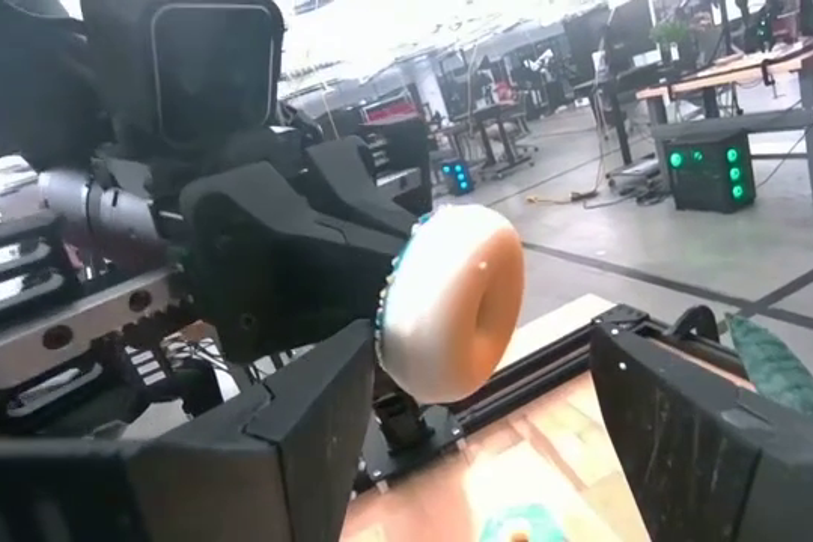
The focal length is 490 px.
Please tell me how far I should go up or down in the gripper frame to center on the cream-white donut. (in meters) A rough figure will do. -> up: 0.01 metres
What depth would a depth sensor at the camera report for the cream-white donut, in meters? A rough figure will do. -> 0.11 metres
